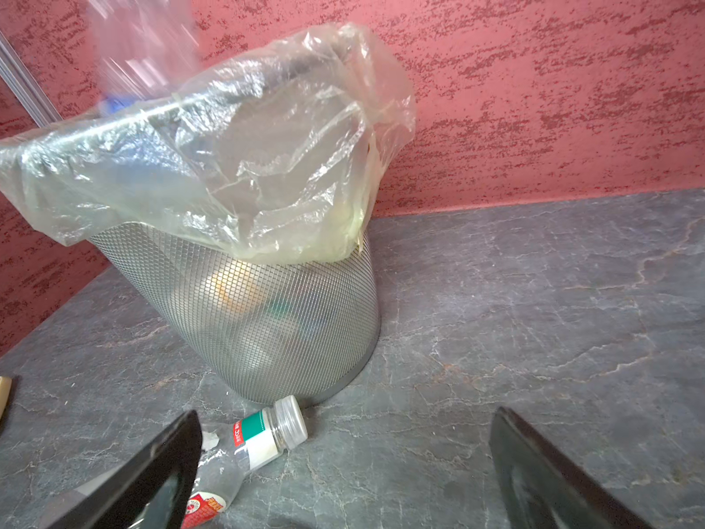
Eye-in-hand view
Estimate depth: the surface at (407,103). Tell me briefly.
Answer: From the viewpoint of this photo, the surface at (407,103) is 0.244 metres away.
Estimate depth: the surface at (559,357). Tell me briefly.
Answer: From the viewpoint of this photo, the surface at (559,357) is 0.301 metres away.
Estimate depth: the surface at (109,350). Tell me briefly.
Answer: From the viewpoint of this photo, the surface at (109,350) is 0.456 metres away.
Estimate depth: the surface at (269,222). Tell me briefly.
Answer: From the viewpoint of this photo, the surface at (269,222) is 0.158 metres away.
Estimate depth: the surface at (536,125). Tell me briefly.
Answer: From the viewpoint of this photo, the surface at (536,125) is 0.448 metres away.
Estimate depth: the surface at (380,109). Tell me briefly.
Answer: From the viewpoint of this photo, the surface at (380,109) is 0.215 metres away.
